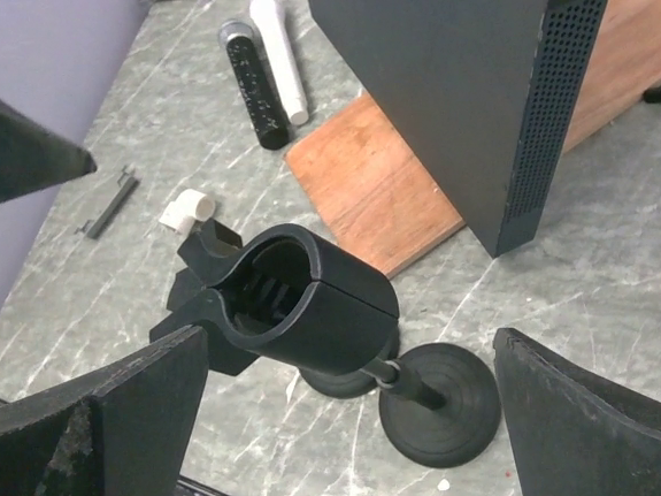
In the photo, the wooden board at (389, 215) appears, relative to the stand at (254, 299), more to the right.
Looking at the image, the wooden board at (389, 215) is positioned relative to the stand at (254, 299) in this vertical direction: up.
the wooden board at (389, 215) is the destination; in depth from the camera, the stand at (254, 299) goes farther
